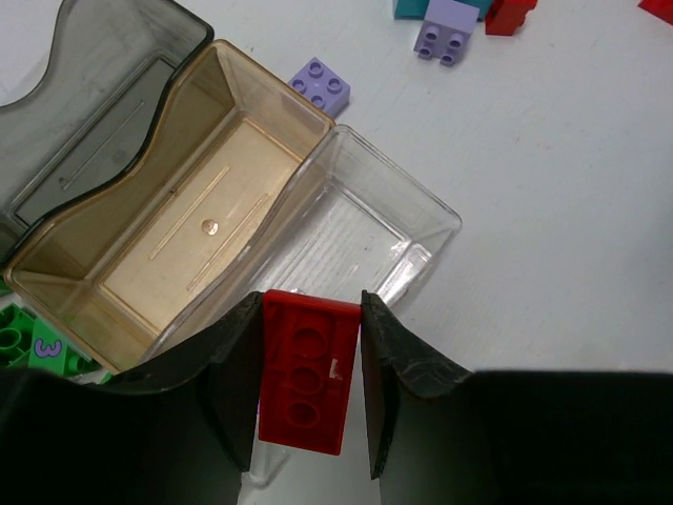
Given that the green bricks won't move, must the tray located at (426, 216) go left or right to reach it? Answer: left
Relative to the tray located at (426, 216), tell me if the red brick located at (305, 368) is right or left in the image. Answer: left
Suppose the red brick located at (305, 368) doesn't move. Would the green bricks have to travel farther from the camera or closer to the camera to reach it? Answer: closer
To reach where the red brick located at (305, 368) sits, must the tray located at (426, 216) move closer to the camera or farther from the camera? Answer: closer
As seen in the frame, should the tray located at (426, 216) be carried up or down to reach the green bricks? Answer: down
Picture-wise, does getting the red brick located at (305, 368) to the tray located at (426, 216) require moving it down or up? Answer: up
